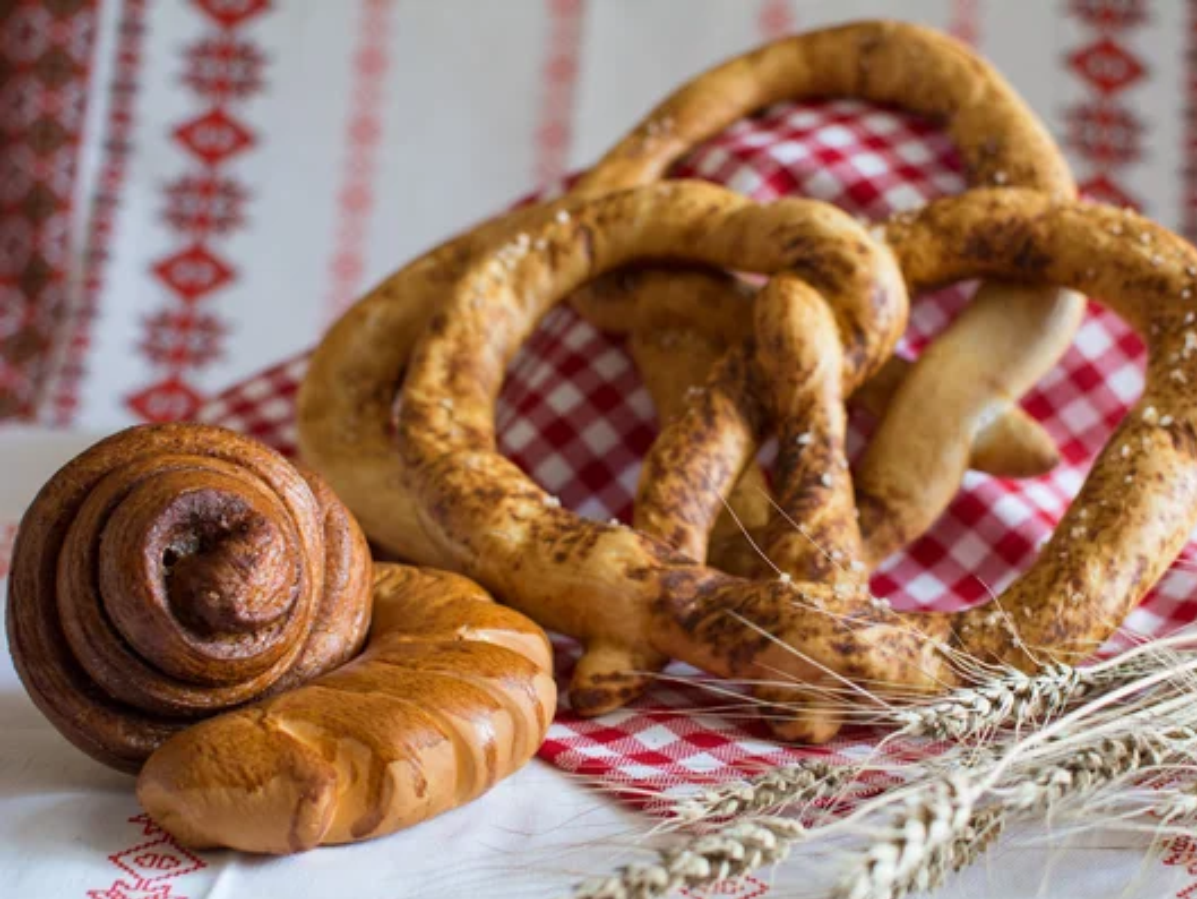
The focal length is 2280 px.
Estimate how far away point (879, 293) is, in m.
0.76
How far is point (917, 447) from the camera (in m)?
0.79
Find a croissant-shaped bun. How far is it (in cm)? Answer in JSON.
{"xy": [367, 728], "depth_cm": 58.5}
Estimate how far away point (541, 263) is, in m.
0.81
